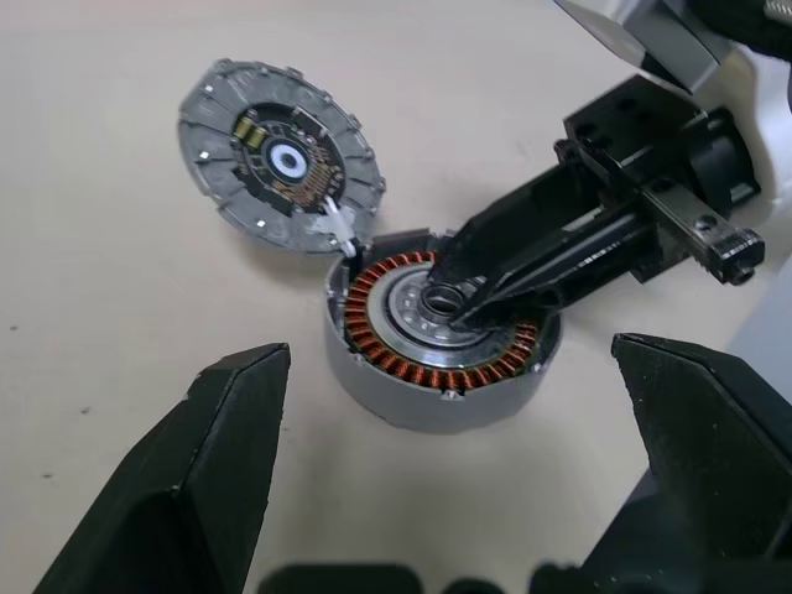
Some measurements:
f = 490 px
required jaw opening for the lid @ <285, 161> (centimetres):
8.5
the lid @ <285, 161> depth from viewpoint (centimetres):
20.1
